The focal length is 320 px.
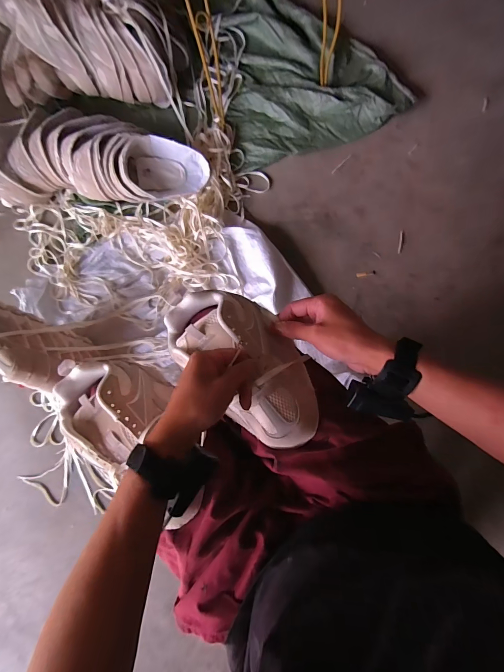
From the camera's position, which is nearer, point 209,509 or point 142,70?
point 209,509

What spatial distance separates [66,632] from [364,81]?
1306mm

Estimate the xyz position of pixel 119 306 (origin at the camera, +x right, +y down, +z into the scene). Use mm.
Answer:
(-385, -85, 938)

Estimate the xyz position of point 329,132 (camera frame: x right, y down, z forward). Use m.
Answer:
(0.231, -0.610, 0.963)

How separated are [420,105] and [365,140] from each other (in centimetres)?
17.7

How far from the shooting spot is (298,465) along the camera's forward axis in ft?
1.360

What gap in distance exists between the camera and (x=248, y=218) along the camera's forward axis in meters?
0.964

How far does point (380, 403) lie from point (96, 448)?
1.174 ft

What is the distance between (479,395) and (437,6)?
132.5cm

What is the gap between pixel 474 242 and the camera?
923mm

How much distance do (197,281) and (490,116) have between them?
3.272 feet

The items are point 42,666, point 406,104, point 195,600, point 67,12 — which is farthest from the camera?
point 406,104

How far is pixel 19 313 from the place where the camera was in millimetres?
789

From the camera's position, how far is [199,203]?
90.7cm

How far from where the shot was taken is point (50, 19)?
785 mm

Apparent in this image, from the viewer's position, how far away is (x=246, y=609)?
1.352 feet

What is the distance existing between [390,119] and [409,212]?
0.958 ft

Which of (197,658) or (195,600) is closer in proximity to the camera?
(195,600)

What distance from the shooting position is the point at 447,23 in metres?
0.999

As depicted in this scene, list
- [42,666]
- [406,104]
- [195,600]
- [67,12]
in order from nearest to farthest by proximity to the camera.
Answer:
[42,666], [195,600], [67,12], [406,104]

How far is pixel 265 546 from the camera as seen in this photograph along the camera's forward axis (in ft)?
1.362

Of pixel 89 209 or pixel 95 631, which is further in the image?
pixel 89 209

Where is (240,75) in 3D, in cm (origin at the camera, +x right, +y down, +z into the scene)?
(-3.6, -79.5, 98.1)
